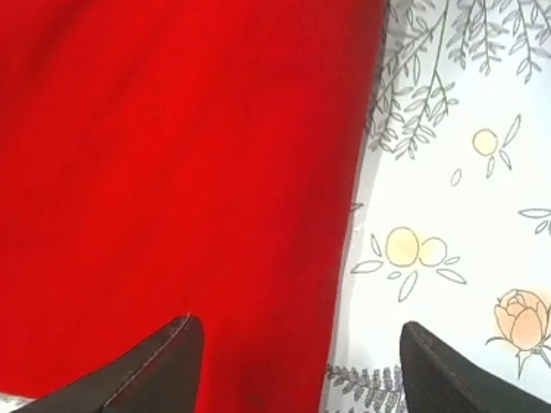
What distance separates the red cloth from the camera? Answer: 18.7 cm
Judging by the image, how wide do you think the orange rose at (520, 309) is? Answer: 1.8 cm
